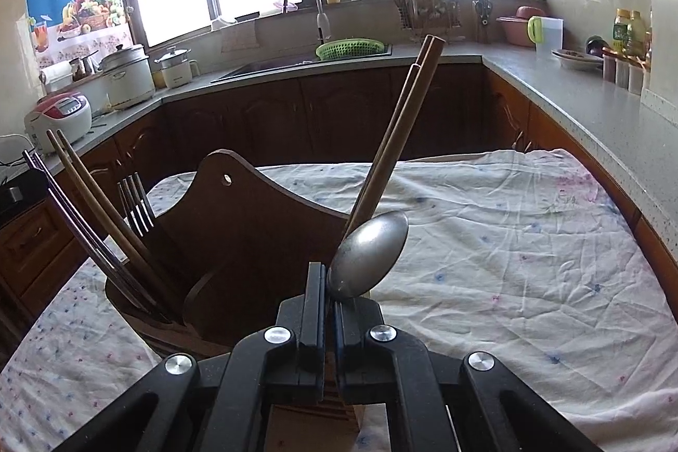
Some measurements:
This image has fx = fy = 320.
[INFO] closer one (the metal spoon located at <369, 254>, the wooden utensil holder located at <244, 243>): the metal spoon
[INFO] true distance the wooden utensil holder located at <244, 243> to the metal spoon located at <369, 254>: 4 inches
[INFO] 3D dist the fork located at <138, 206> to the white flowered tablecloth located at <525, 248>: 14 inches
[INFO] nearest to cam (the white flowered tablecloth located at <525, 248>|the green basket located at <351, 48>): the white flowered tablecloth
